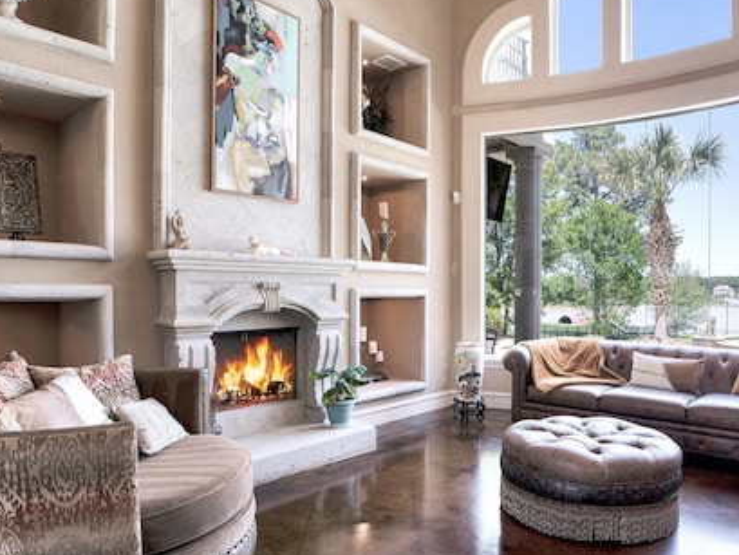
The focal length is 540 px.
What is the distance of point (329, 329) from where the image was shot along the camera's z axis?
4.74m

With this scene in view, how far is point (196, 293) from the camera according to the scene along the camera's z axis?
12.7 feet

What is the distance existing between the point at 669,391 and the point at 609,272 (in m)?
2.26

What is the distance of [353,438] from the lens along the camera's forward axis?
4272 mm

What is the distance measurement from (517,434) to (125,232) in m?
2.83

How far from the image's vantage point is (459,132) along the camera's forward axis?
6.23 meters

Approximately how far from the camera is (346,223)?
200 inches

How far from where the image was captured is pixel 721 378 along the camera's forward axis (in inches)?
166

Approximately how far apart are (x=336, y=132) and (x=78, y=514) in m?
3.86

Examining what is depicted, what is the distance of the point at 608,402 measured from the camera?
14.1ft

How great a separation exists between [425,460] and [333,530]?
4.45 feet

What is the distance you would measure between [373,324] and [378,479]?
105 inches

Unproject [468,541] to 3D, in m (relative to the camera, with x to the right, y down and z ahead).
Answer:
(0.53, 1.39, 2.74)

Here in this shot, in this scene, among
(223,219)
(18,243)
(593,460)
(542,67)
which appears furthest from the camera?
(542,67)

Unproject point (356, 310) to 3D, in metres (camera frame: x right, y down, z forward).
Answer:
(-0.10, 0.32, 5.14)

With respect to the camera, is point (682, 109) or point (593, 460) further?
point (682, 109)

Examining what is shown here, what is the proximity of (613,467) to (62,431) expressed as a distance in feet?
8.03

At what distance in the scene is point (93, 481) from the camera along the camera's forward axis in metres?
1.88

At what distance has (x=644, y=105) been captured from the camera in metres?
5.15

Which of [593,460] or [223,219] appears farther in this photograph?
[223,219]

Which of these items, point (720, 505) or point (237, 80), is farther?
point (237, 80)

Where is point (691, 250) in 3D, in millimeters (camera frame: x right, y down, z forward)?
(3501, -293, 5544)

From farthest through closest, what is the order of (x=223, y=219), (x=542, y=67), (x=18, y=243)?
(x=542, y=67), (x=223, y=219), (x=18, y=243)
